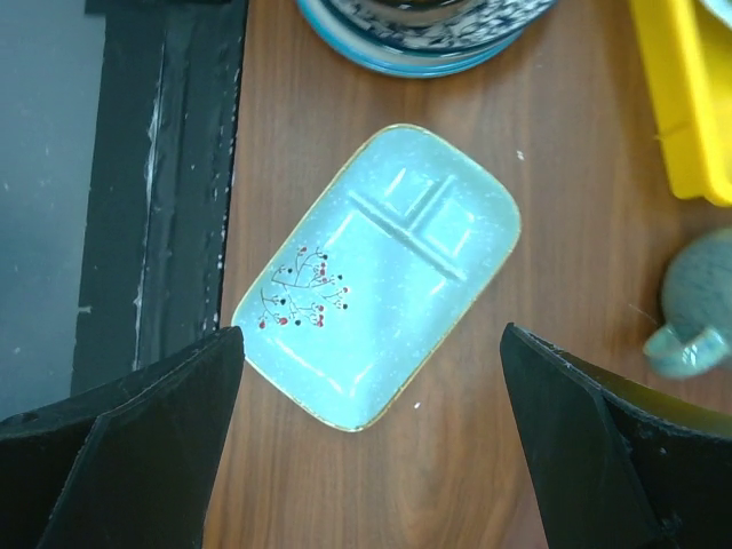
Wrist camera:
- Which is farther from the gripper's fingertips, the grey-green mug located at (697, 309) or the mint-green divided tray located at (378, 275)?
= grey-green mug
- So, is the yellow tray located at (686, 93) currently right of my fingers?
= Yes.
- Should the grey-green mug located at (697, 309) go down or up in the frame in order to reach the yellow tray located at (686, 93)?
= up
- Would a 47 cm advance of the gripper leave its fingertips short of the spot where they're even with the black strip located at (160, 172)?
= No.
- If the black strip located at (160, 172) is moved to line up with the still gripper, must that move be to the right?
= Yes.
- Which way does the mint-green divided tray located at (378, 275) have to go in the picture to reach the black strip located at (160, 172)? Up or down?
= up
